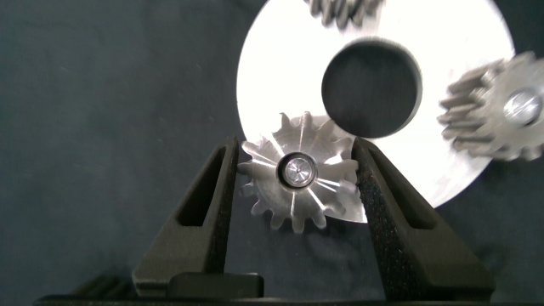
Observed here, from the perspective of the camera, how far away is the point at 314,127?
0.345 feet

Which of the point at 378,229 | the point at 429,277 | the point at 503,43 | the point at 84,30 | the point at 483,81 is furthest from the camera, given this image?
the point at 84,30

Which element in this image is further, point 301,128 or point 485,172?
point 485,172

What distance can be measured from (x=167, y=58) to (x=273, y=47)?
0.205 ft

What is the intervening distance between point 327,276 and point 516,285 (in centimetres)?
10.2

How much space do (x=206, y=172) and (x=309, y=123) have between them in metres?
0.042

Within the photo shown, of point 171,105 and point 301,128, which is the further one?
point 171,105

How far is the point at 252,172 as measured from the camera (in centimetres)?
10.6

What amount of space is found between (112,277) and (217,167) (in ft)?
0.388

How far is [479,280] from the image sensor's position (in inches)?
2.50

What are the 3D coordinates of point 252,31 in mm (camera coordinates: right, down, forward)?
(-10, -63, 143)

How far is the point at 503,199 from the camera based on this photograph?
0.147 m

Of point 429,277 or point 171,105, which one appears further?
point 171,105

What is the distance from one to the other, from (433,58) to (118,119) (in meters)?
0.175

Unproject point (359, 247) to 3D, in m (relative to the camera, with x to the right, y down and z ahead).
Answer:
(0.049, 0.053, 0.154)

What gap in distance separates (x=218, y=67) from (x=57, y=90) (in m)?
0.100

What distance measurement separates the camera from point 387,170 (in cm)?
9.9

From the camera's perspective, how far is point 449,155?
13.7 cm

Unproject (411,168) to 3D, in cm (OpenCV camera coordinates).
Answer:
(7.1, 0.8, 13.9)

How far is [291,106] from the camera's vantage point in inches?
5.65

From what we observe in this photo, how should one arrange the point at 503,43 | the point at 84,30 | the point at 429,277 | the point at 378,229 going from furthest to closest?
the point at 84,30
the point at 503,43
the point at 378,229
the point at 429,277

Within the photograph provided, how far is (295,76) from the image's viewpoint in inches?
5.63

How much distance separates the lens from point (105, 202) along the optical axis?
0.164 metres
